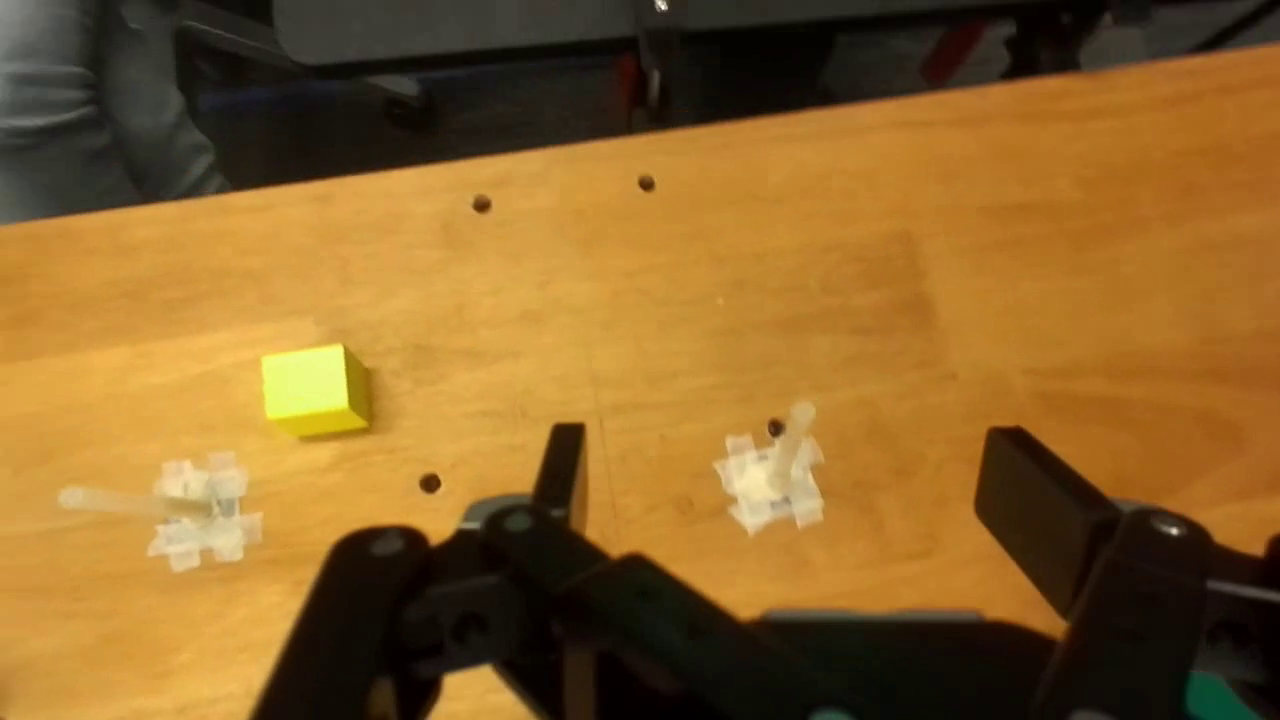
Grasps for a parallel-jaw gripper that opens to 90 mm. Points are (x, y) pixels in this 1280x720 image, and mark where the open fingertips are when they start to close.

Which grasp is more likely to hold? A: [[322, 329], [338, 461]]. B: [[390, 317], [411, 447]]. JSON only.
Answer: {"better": "A", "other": "misses"}

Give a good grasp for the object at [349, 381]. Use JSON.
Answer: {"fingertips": [[262, 405], [391, 386]]}

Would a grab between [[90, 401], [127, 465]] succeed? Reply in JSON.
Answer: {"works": false, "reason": "misses"}

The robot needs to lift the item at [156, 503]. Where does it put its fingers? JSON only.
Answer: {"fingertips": [[102, 474], [140, 540]]}

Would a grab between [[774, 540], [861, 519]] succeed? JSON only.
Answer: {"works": false, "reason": "misses"}

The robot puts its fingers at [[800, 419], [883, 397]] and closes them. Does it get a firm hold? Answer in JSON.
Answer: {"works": false, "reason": "finger_hits_object"}

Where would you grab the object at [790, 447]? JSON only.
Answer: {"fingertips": [[747, 441], [830, 438]]}

